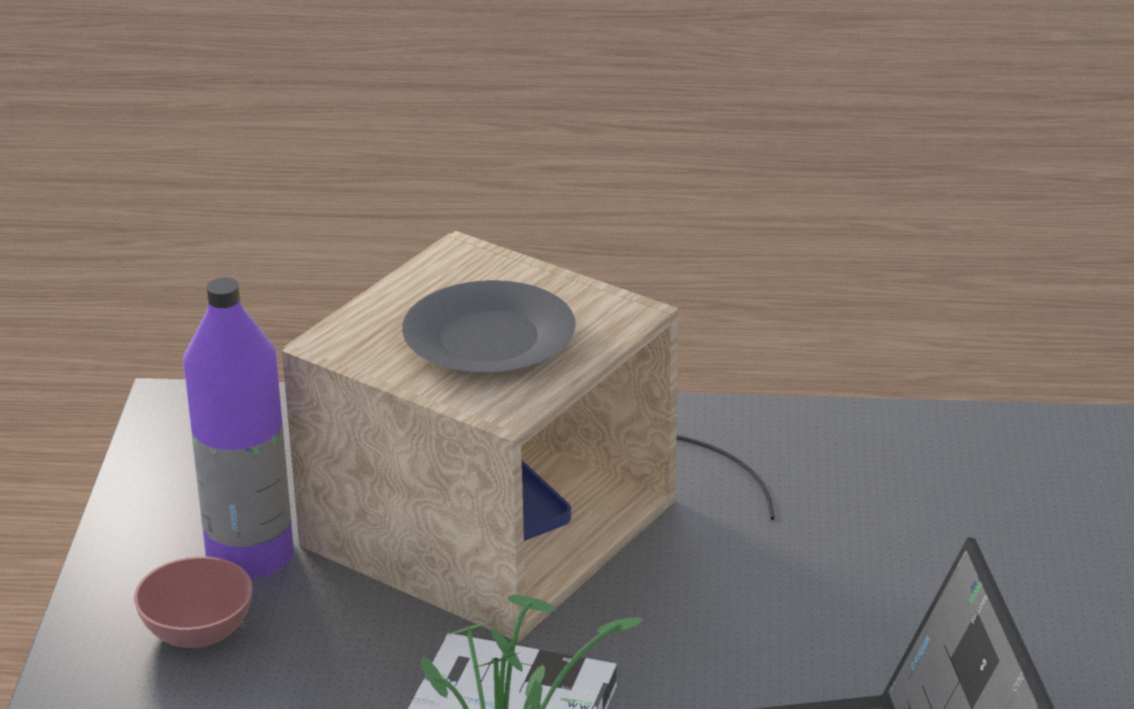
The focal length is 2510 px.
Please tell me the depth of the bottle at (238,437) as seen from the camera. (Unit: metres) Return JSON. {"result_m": 2.38}
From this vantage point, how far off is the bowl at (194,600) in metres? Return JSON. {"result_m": 2.43}
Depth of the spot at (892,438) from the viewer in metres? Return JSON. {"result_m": 2.66}
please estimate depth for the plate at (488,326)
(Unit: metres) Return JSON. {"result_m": 2.42}
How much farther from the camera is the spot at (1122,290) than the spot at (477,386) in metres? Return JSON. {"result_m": 2.26}
